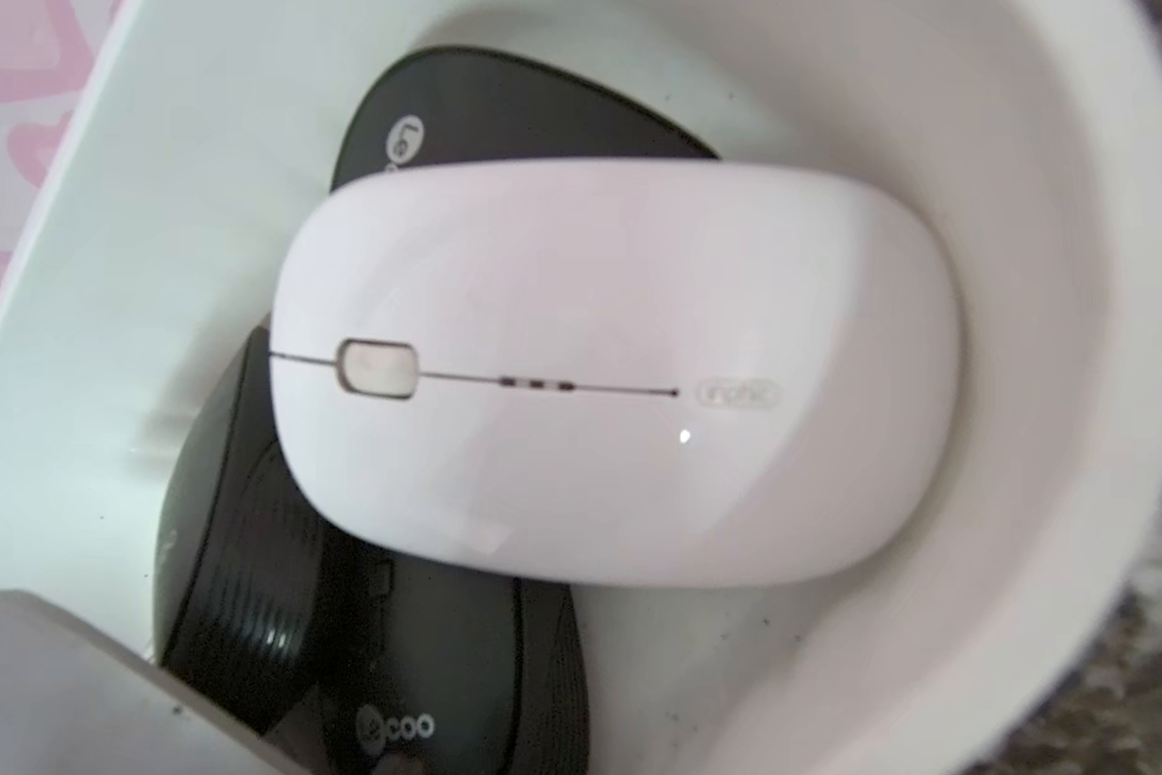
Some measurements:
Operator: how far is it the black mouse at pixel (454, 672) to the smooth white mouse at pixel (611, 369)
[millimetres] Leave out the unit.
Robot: 66
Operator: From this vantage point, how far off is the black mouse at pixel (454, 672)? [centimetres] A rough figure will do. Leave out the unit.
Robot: 12
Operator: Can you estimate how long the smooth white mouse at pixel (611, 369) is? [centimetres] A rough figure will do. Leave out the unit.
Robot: 10
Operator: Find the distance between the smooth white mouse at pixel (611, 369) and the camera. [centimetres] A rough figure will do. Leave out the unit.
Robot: 8
